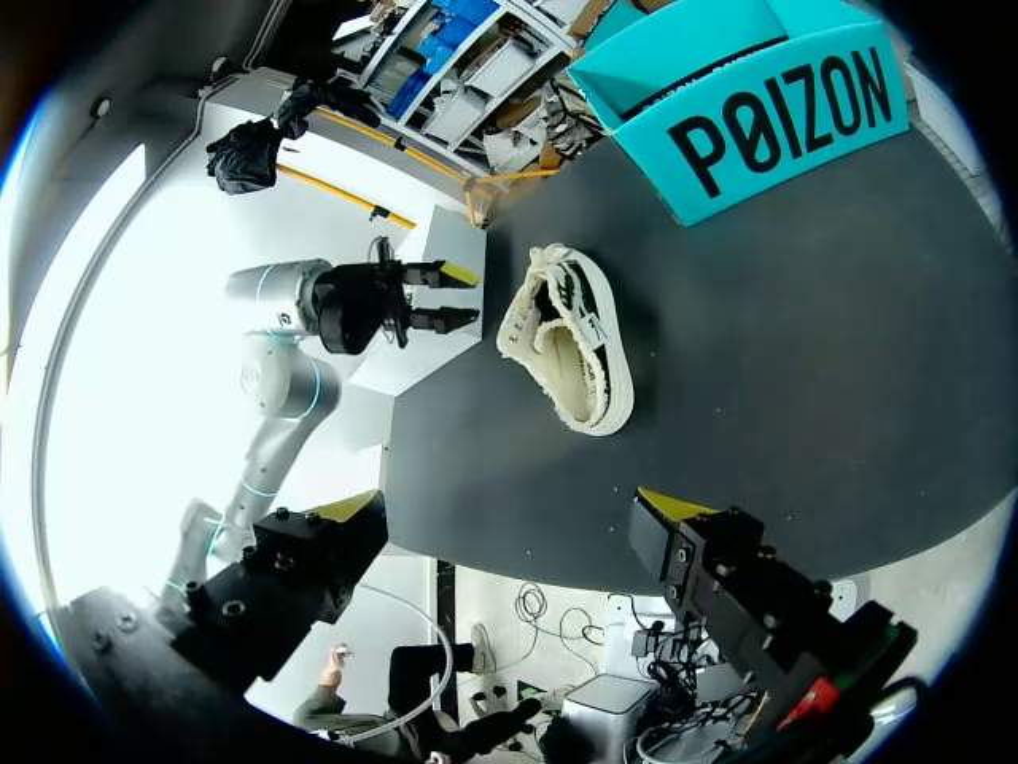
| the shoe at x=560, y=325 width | 12.8 cm |
